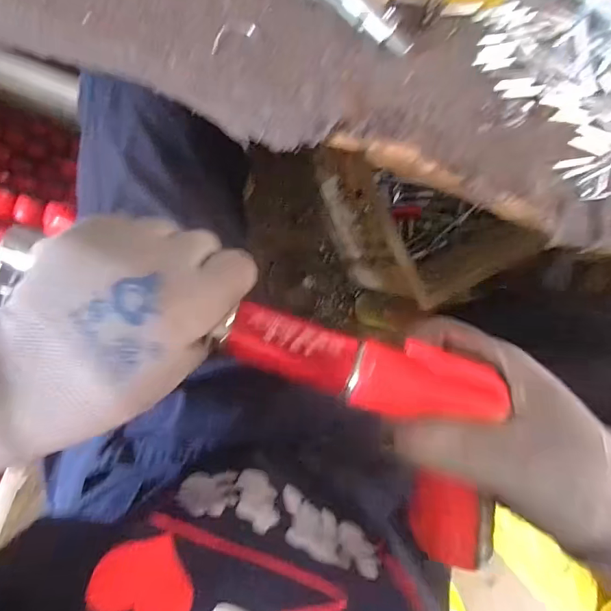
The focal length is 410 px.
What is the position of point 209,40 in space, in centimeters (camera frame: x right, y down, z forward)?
(-5.9, -16.4, 22.9)

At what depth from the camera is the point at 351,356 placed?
19.7 cm

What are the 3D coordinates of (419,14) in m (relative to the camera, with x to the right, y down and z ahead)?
(0.074, -0.191, 0.251)

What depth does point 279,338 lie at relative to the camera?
19.5cm

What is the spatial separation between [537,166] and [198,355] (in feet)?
0.842

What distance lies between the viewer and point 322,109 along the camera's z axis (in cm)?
24.5

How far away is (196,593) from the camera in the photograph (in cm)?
18.8

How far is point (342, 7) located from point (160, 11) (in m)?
0.113

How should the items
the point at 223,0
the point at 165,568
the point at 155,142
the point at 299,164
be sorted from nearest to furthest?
1. the point at 165,568
2. the point at 223,0
3. the point at 155,142
4. the point at 299,164

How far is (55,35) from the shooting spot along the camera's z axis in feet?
0.717

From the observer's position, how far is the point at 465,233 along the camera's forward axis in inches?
34.15

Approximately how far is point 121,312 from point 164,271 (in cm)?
2.3

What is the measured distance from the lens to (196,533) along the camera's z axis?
0.204 m

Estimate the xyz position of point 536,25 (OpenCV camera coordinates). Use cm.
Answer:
(15.6, -19.2, 26.8)

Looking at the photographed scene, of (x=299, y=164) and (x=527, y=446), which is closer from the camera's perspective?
(x=527, y=446)

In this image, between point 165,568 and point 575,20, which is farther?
point 575,20

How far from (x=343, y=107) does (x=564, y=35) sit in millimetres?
167

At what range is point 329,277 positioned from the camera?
85.9 cm

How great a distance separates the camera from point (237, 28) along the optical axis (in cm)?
23.2

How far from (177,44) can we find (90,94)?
5.89 inches

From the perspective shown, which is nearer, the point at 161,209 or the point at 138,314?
the point at 138,314

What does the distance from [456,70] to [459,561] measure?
28.9cm

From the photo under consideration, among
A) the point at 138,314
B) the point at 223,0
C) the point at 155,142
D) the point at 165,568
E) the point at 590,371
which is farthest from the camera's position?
the point at 590,371
